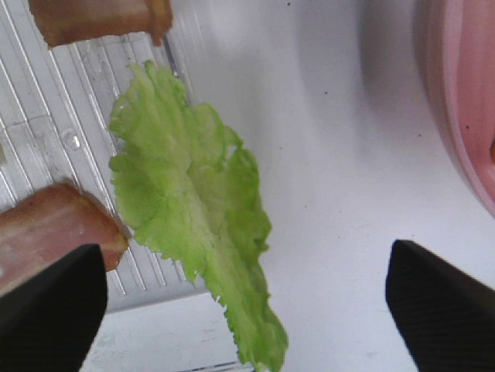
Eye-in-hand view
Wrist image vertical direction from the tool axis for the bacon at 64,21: up
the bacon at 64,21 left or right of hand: left
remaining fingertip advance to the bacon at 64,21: 6.0 centimeters
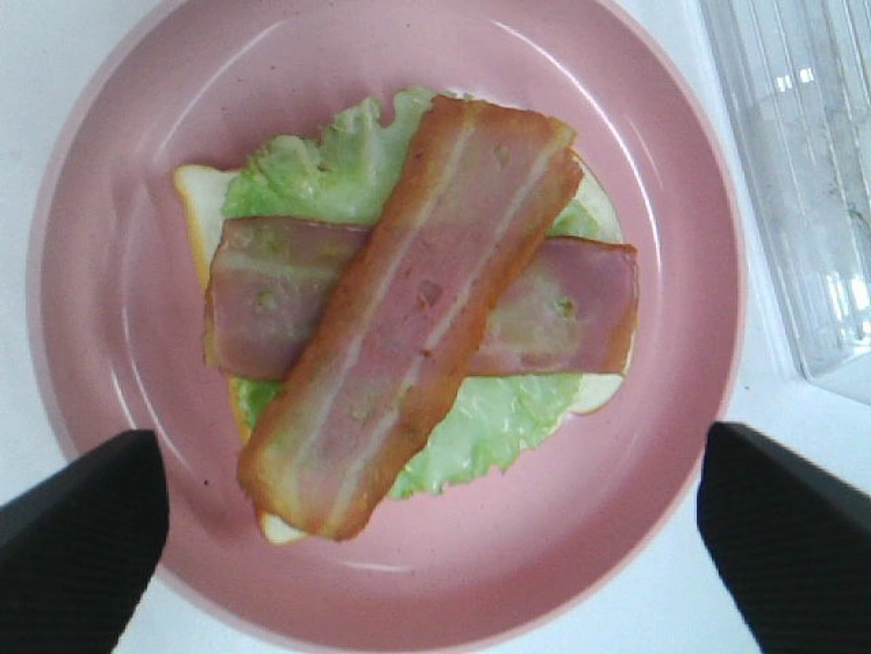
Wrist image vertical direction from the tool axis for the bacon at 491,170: up
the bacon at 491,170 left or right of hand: right
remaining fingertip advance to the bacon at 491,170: 8.4 centimeters
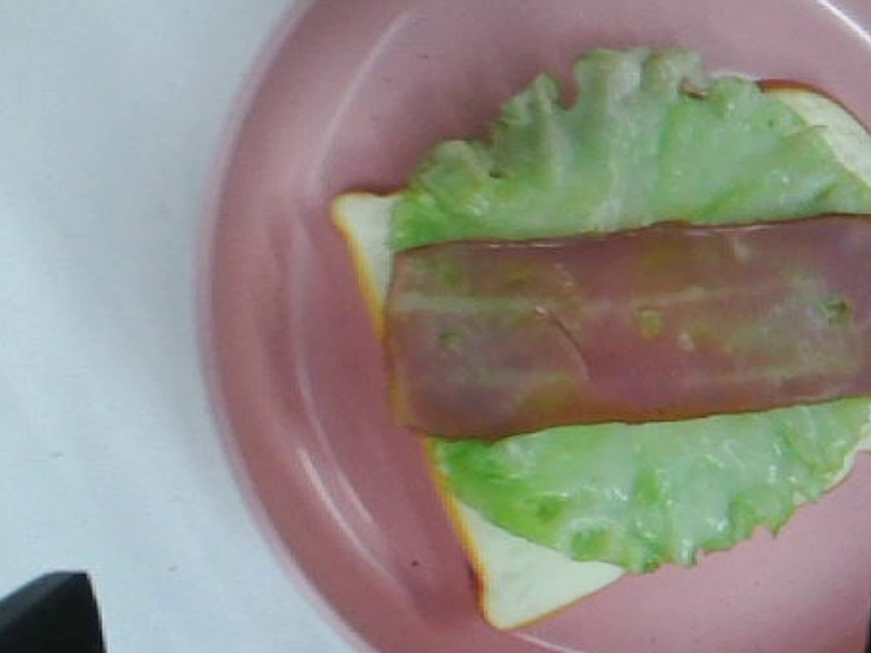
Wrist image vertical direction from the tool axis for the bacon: up
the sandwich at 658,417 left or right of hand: right
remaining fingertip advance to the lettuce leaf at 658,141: 11.8 centimeters
